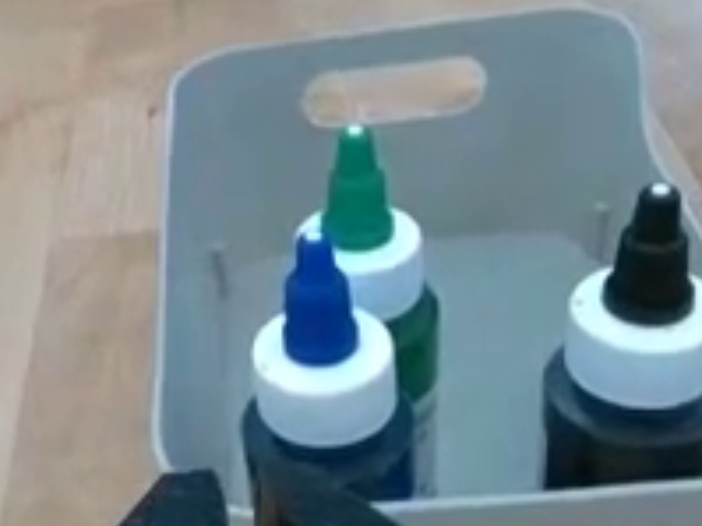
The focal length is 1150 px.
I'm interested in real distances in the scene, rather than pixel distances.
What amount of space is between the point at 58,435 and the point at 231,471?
0.195 feet

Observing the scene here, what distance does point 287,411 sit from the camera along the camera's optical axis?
0.708 ft

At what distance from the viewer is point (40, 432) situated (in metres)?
0.35

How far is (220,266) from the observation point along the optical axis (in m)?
0.39

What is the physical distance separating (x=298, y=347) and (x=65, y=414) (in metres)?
0.16

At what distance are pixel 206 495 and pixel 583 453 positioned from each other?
146 mm

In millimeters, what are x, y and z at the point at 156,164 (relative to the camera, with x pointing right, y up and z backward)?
(-82, 41, -473)

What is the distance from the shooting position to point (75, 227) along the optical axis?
1.436 feet

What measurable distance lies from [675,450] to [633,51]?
0.541 ft

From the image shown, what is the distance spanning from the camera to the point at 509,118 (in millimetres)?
388

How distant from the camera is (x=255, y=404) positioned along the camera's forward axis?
0.23 m

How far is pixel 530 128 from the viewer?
1.278ft

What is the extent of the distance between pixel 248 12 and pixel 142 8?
6.0cm

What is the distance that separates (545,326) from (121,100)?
239mm

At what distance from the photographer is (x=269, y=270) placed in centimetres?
40.2

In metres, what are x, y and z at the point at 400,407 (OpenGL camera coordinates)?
(0.009, -0.029, -0.231)

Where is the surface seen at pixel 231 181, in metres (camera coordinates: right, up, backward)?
(-0.041, 0.027, -0.385)

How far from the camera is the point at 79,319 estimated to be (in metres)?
0.39
